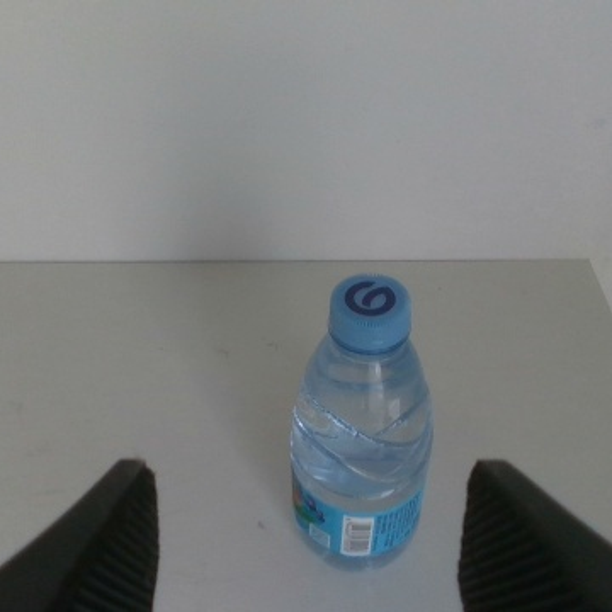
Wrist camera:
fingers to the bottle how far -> 21.6 cm
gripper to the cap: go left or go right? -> Right
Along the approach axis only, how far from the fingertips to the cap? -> 18.8 cm
